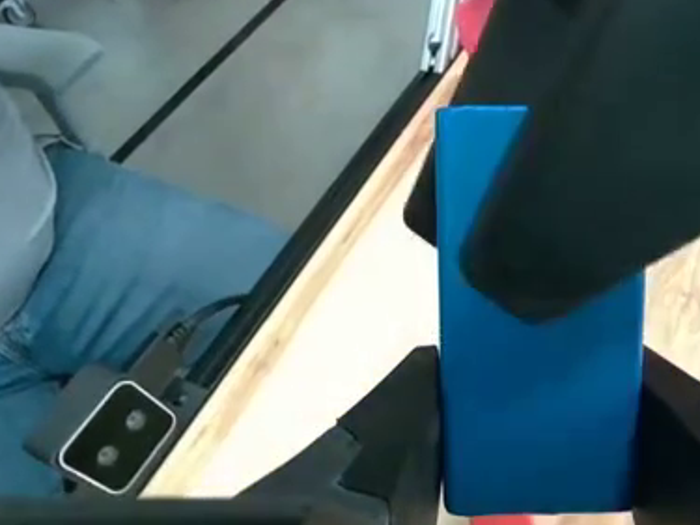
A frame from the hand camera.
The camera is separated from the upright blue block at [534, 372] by 82 millimeters.
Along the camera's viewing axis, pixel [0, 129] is 639 millimeters out.
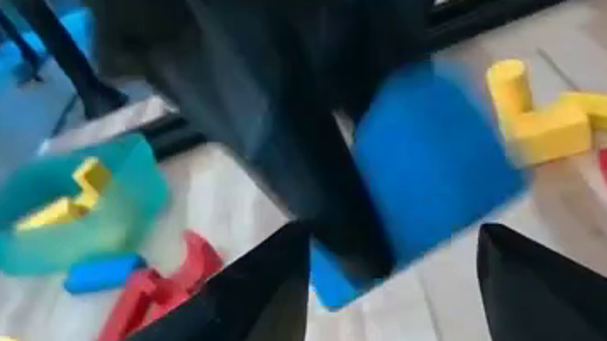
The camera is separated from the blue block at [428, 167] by 95 millimeters.
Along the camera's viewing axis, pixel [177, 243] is 514 millimeters out.
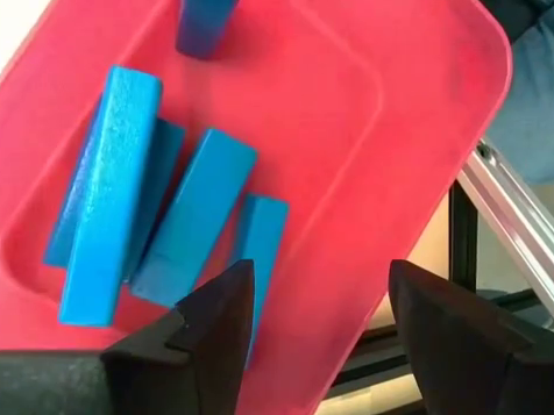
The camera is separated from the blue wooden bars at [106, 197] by 104 millimeters.
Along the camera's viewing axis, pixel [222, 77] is 166 millimeters out.
